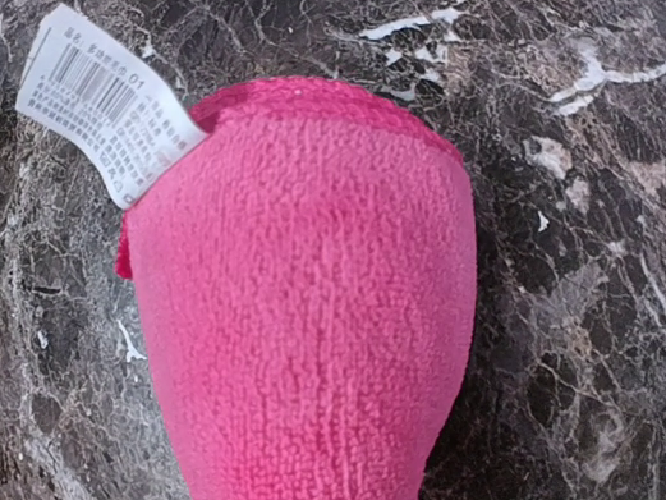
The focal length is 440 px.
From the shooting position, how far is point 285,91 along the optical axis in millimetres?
65

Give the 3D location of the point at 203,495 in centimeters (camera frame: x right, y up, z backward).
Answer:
(-1.9, -3.6, -5.5)

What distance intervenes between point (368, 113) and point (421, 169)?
1.2 centimetres

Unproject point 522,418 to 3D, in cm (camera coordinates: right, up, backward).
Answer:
(5.3, -4.5, -10.7)

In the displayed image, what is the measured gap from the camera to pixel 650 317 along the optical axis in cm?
10.6

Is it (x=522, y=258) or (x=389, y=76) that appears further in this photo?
(x=389, y=76)

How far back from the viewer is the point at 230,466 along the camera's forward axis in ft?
0.17

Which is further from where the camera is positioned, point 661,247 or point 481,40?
point 481,40

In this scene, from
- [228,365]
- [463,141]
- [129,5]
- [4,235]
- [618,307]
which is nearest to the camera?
[228,365]

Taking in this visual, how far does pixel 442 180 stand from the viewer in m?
0.07

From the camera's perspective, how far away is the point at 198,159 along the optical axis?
2.46 inches

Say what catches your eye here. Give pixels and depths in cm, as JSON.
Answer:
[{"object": "white label", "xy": [108, 100], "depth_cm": 5.8}]

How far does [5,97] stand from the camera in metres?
0.19

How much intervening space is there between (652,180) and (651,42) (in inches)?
2.46

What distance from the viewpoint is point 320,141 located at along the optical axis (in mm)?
62

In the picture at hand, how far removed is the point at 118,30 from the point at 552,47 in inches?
7.65

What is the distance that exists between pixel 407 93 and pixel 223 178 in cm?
9.8

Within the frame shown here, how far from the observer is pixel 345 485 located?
5.2cm
